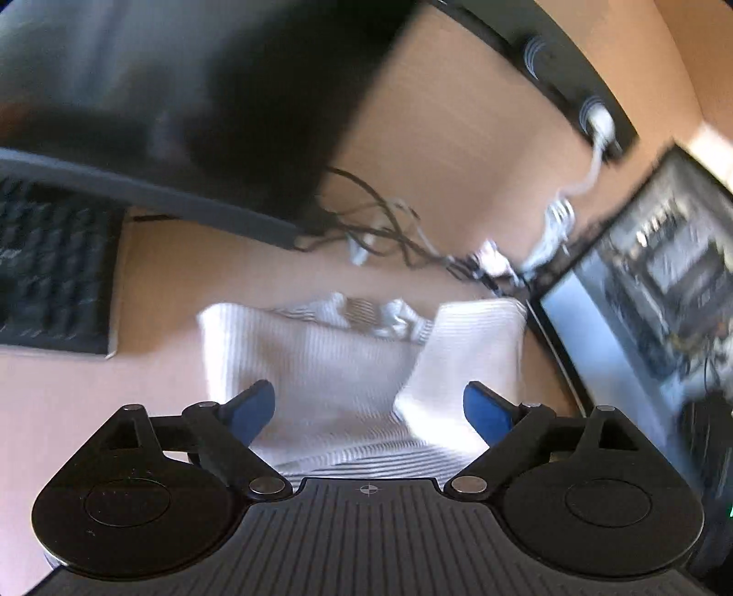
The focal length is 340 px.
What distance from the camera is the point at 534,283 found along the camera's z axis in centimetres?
56.1

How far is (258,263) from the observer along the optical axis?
0.316 meters

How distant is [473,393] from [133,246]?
0.929ft

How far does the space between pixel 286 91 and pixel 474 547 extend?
0.659ft

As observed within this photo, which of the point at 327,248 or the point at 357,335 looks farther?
the point at 327,248

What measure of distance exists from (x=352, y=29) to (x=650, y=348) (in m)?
0.512

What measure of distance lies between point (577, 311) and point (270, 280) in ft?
1.514

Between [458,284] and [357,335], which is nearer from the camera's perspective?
[357,335]

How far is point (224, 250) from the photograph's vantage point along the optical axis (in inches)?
11.96

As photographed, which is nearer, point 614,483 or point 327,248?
point 614,483

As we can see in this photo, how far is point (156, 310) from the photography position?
0.227 meters

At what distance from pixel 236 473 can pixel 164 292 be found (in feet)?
0.735

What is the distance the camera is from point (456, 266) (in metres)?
0.508

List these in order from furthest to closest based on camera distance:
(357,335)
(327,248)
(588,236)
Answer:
(588,236) > (327,248) > (357,335)

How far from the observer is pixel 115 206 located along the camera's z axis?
0.204 metres

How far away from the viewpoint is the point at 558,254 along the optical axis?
0.525 m

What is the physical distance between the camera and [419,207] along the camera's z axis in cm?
45.2

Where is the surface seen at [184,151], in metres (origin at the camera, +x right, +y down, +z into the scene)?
(-0.103, -0.087, 0.162)

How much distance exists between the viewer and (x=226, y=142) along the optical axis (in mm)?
167

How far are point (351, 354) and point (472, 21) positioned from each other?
371mm

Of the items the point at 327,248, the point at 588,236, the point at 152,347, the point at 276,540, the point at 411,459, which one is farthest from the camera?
the point at 588,236

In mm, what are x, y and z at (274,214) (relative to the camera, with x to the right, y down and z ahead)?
(-57, -55, 204)

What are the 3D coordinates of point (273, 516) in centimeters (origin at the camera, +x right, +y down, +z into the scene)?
(-1.6, 3.8, 5.1)
